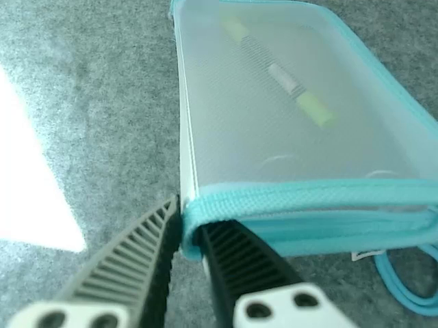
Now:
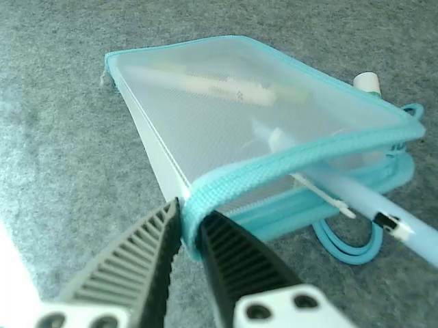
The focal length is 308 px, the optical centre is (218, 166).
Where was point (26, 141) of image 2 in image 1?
[77, 94]
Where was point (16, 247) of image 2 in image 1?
[67, 201]
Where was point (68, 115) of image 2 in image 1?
[119, 71]
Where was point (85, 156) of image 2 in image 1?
[135, 118]
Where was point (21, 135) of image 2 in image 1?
[72, 88]
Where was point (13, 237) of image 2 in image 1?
[64, 192]
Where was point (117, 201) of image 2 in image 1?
[165, 170]
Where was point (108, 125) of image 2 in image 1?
[159, 87]
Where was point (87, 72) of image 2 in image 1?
[139, 21]
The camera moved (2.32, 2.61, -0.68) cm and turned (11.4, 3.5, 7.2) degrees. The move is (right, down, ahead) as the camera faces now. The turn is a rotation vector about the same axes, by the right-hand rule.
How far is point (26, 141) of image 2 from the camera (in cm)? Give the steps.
Match in image 1: (77, 94)
Lens distortion: small
With the camera's turn undone = (77, 94) rotated by (-11.4, -3.5, -7.2) degrees = (53, 175)
Disparity in y = 175 - 141 = 34 px
Pixels from centre = 175 - 166 = 9 px
Depth = (focal length * move down - pixels from centre * move ahead) / disparity = (308 * 2.61 - 9 * (-0.68)) / 34 = (803.88 - (-6.12)) / 34 = 810 / 34 = 23.8 cm
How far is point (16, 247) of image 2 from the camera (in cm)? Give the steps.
Match in image 1: (67, 201)
Lens distortion: small
With the camera's turn undone = (67, 201) rotated by (-11.4, -3.5, -7.2) degrees = (44, 290)
Disparity in y = 290 - 247 = 43 px
Pixels from centre = 290 - 166 = 124 px
Depth = (focal length * move down - pixels from centre * move ahead) / disparity = (308 * 2.61 - 124 * (-0.68)) / 43 = (803.88 - (-84.32)) / 43 = 888.2 / 43 = 20.7 cm
